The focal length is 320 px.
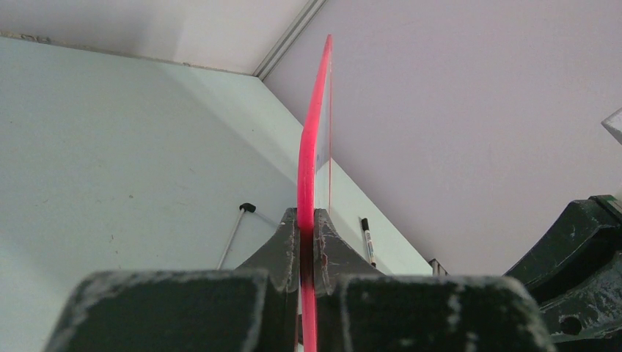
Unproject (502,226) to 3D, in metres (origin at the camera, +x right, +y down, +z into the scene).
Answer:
(0.474, 0.125, 0.788)

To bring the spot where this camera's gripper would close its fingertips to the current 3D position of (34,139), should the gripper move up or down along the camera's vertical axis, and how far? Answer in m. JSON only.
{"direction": "up", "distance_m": 0.055}

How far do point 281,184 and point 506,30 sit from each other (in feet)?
2.007

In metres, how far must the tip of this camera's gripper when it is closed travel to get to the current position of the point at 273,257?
0.062

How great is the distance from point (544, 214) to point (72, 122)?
92.5 centimetres

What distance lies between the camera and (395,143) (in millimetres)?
834

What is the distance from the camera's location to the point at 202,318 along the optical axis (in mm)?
32

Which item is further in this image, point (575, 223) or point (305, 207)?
point (575, 223)

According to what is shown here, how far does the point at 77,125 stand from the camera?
358 mm

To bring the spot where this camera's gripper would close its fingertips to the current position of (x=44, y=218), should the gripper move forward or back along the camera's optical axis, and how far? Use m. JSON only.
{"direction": "forward", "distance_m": 0.117}

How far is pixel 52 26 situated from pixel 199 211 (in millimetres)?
328

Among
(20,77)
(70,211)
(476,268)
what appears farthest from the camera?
(476,268)

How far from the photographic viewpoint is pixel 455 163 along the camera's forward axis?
0.794 meters

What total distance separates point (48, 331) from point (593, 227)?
0.339 metres

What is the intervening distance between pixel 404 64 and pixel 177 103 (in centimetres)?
54.9

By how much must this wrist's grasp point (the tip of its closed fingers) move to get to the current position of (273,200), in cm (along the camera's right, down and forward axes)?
(-6.5, 2.1, 38.0)

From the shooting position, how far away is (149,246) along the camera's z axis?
0.317 metres

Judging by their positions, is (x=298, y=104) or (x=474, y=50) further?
(x=298, y=104)

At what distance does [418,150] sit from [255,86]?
0.462m

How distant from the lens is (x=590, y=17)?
64.9cm

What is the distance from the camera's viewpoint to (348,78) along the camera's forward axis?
846 mm

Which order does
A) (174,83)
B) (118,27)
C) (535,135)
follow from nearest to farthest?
1. (118,27)
2. (174,83)
3. (535,135)

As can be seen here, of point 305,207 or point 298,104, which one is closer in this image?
point 305,207

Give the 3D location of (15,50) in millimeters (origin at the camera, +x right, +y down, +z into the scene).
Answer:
(-352, -149, 370)

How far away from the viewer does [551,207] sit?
73.7 centimetres

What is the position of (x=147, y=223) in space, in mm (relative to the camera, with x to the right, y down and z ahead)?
(-177, 50, 333)

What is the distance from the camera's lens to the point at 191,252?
0.347 m
